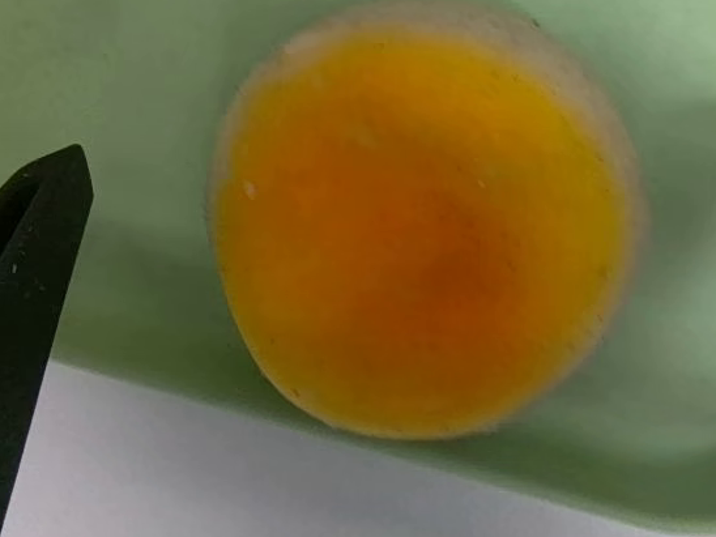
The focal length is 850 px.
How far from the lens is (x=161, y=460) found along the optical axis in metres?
0.159

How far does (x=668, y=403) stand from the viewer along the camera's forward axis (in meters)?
0.150

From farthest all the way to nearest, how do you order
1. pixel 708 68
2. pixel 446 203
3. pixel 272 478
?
1. pixel 272 478
2. pixel 708 68
3. pixel 446 203

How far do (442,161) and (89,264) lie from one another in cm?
7.2

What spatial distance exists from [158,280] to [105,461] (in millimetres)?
38

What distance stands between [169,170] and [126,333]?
0.030 metres

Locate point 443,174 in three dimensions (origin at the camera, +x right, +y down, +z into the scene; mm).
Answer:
(11, -12, 107)

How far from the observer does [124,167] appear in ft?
0.470

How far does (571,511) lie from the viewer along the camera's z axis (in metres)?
0.158

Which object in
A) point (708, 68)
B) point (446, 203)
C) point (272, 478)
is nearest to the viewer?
point (446, 203)

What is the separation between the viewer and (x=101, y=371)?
14.8 cm

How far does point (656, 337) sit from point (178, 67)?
93mm

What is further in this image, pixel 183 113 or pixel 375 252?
pixel 183 113

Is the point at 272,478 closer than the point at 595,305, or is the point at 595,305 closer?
the point at 595,305

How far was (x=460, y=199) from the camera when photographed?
0.108 meters

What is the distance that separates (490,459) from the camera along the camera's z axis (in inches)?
5.84

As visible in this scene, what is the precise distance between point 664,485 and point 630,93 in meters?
0.068

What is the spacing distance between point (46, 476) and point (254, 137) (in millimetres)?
87

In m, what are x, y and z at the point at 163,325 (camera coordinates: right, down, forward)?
(-0.034, 0.010, 0.149)

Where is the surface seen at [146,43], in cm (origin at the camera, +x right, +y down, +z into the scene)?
(-3.5, -3.7, 13.8)

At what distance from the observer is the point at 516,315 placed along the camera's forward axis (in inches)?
4.42

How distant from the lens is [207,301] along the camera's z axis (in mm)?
149

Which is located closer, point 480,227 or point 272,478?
point 480,227
